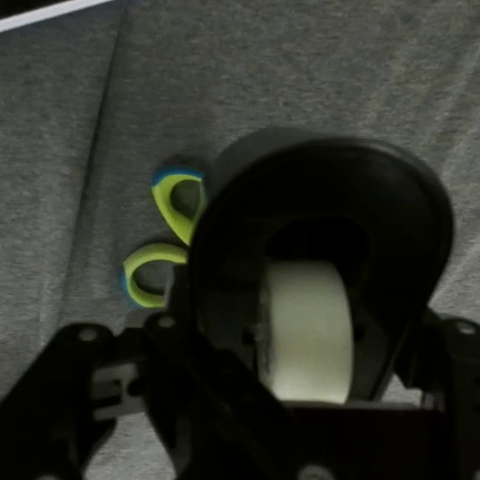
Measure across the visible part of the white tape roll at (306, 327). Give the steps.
Physical span ≈ 2.2 cm
Edge pixels: (264, 332), (352, 332)
Span in the image = 352 − 264 = 88 px
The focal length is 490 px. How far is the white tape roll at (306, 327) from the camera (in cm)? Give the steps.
Distance = focal length × physical span ÷ span in the image = 490 × 2.2 ÷ 88 = 12.2 cm
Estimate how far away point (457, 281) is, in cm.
32.7
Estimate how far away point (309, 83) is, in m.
0.25
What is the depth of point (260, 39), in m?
0.23
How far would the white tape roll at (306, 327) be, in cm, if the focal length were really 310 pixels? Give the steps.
Distance = focal length × physical span ÷ span in the image = 310 × 2.2 ÷ 88 = 7.8 cm
